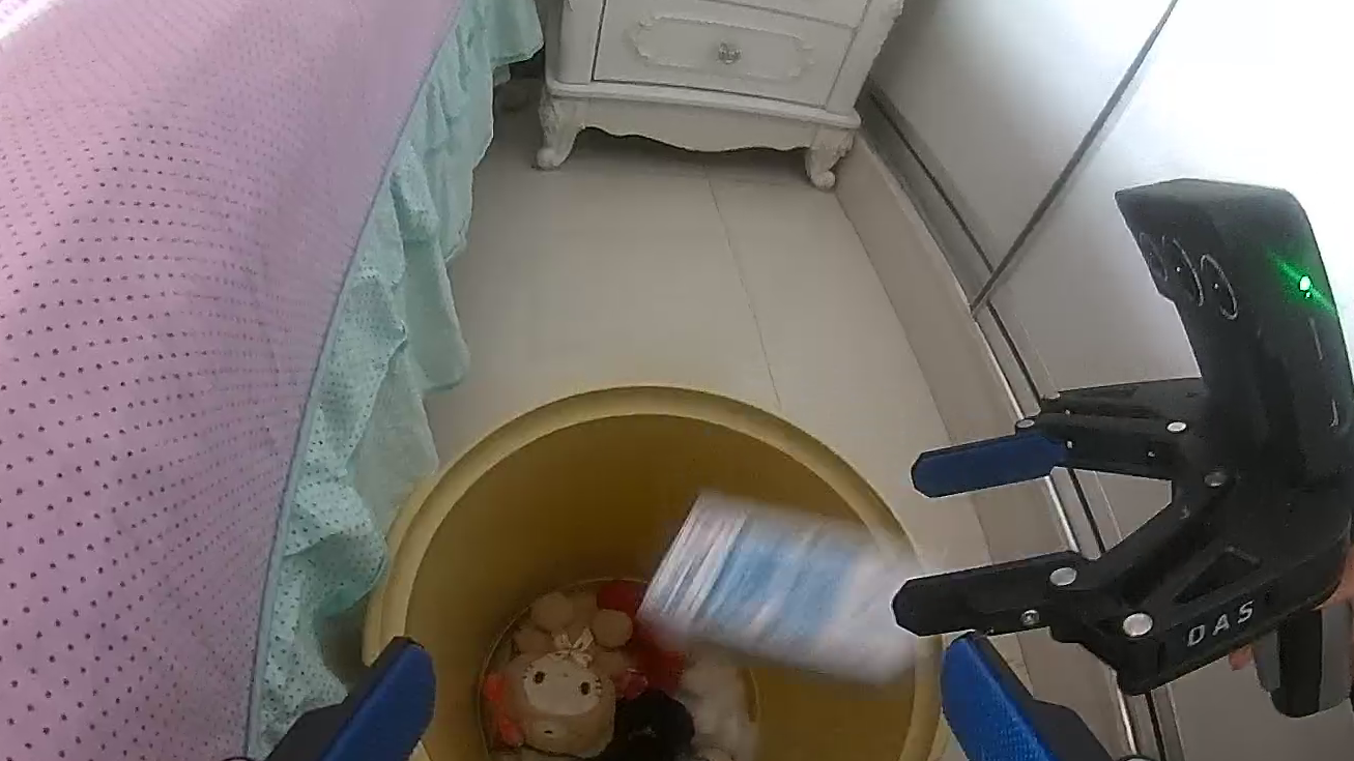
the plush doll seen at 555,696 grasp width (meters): 0.089
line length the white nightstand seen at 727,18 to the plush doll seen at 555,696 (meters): 0.856
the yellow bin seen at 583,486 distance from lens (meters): 0.393
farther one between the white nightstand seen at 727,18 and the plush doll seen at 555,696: white nightstand
